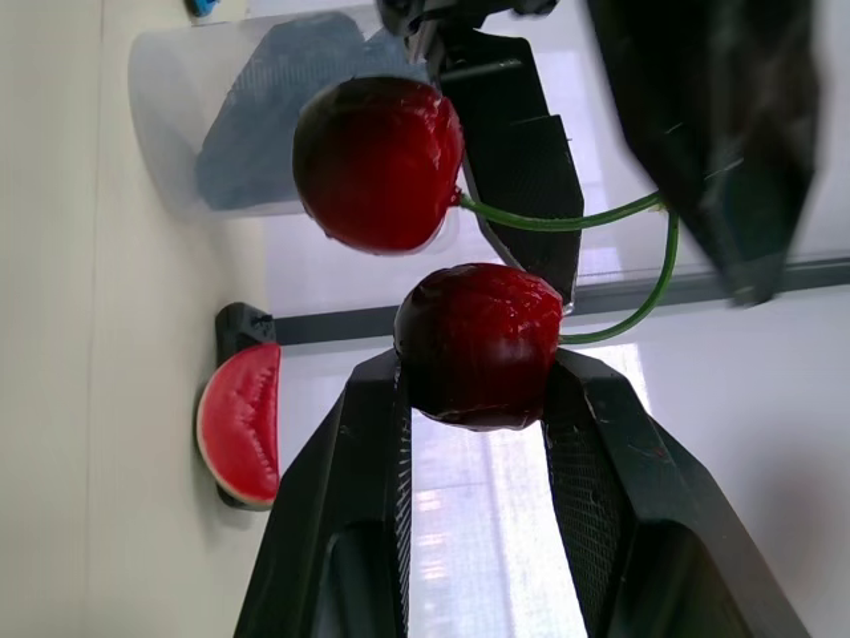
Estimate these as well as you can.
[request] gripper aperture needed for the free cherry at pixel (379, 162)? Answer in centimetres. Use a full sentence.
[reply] The estimated width of the free cherry at pixel (379, 162) is 3.1 centimetres.
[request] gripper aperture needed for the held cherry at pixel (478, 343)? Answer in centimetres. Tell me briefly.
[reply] The held cherry at pixel (478, 343) is roughly 2.8 centimetres across.
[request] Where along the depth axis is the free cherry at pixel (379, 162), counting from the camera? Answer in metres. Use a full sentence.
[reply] The free cherry at pixel (379, 162) is at a depth of 0.090 metres.
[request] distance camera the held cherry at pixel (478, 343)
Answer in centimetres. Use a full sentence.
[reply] The depth of the held cherry at pixel (478, 343) is 8.4 centimetres.
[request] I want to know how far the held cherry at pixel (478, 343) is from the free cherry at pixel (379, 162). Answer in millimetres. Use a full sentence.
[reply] The real-world distance between the held cherry at pixel (478, 343) and the free cherry at pixel (379, 162) is approximately 36 millimetres.
